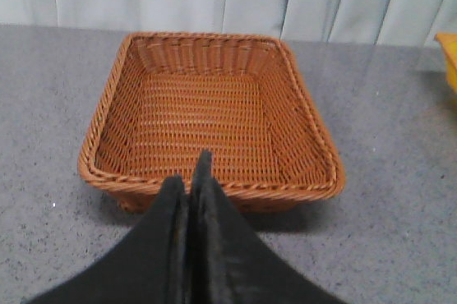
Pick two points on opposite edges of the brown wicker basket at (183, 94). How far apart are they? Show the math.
Physical size ≈ 24.4 cm
Edge pixels: (91, 122), (321, 122)
Apparent size = 321 - 91 = 230 px
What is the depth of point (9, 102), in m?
0.559
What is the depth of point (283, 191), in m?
0.345
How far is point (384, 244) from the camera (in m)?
0.389
